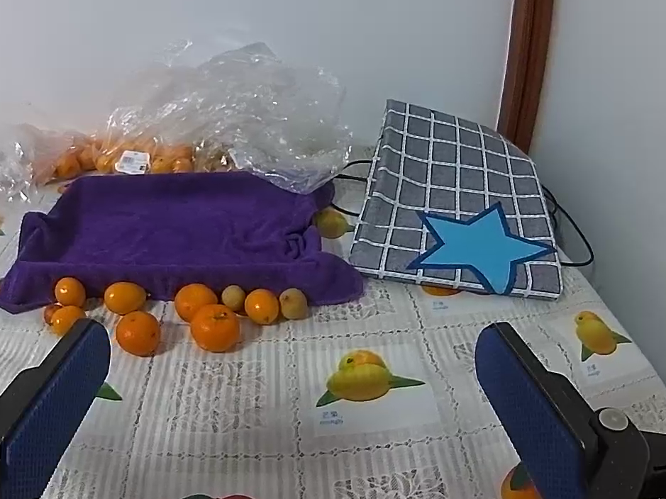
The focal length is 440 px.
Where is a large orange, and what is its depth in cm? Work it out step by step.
Location: (215, 329)
Opposite edges: (190, 328), (239, 328)
Span in pixels = 239 − 190 = 49 px
True span ≈ 4.2 cm
Depth = focal length × true span ÷ span in pixels = 440 × 4.2 ÷ 49 = 37.7 cm
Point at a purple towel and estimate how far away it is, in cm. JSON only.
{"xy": [164, 232], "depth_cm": 51.3}
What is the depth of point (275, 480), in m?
0.257
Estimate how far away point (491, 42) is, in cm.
66.7
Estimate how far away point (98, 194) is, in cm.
56.7
